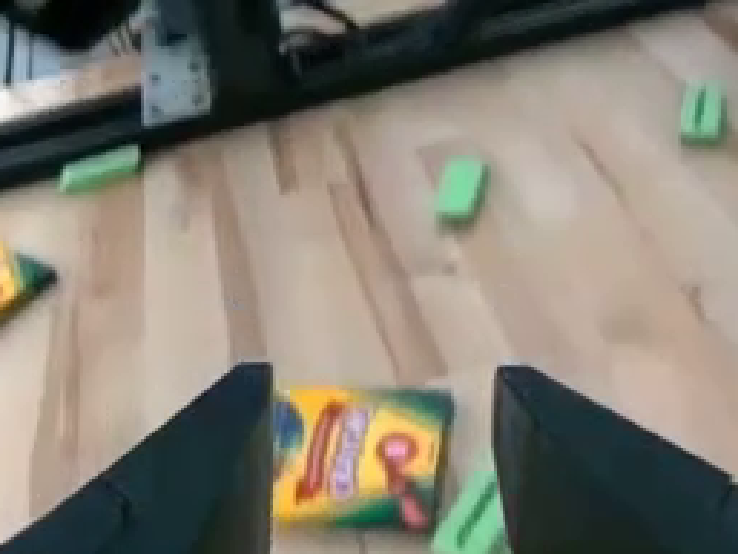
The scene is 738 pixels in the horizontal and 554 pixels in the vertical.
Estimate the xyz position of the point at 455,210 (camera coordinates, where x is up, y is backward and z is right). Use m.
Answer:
(0.037, -0.523, 0.047)

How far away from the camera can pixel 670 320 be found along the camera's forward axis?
44.1 cm

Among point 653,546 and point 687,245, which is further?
point 687,245

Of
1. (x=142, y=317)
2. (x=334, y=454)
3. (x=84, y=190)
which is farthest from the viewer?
(x=84, y=190)

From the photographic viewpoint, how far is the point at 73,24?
0.307m

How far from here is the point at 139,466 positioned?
7.7 centimetres

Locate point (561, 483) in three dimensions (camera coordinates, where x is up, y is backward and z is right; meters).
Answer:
(-0.018, -0.086, 0.017)

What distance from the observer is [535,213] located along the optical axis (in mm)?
518

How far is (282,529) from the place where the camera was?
38.7 cm

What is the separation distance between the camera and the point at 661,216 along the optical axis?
49.8 cm

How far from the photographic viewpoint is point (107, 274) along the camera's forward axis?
544 mm

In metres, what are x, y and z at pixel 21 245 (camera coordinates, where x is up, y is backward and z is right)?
(0.020, -0.582, -0.223)

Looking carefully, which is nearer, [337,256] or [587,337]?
[587,337]

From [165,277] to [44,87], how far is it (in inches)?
12.15

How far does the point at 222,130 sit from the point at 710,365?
36.9cm

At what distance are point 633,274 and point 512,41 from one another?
0.248 m

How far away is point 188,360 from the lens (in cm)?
47.5

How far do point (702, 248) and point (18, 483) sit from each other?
351 mm

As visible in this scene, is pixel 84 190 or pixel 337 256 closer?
pixel 337 256

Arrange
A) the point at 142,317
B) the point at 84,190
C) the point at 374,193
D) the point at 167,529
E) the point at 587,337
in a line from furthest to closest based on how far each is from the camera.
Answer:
the point at 84,190, the point at 374,193, the point at 142,317, the point at 587,337, the point at 167,529

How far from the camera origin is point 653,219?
0.497 metres

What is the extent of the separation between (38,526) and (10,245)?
560 millimetres

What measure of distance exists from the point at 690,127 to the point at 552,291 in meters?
0.150
